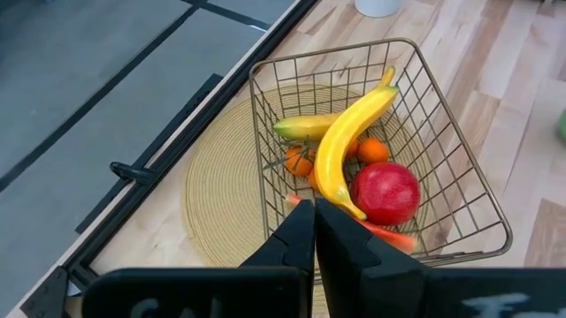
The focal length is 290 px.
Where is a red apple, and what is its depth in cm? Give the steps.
Pixel: (386, 194)
Edges: (351, 193), (419, 193)
Apparent span = 419 - 351 = 68 px
Actual span ~ 7.9 cm
Depth = focal length * actual span / apparent span = 290 * 7.9 / 68 = 33.7 cm
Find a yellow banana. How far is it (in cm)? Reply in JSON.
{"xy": [368, 109], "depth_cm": 38.5}
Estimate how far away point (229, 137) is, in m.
0.477
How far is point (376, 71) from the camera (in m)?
0.517
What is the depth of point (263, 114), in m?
0.495
